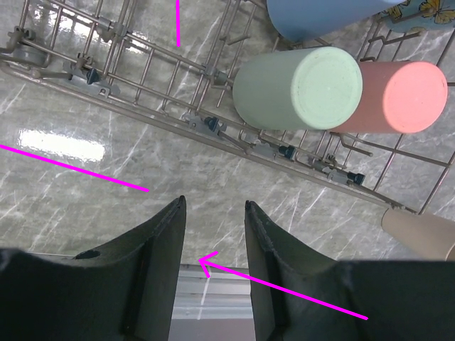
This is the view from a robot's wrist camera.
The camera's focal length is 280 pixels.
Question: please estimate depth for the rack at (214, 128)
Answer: ~9.7 inches.

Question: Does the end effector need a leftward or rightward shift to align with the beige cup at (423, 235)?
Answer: Right.

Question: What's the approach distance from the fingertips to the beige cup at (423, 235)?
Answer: ~4.9 inches.

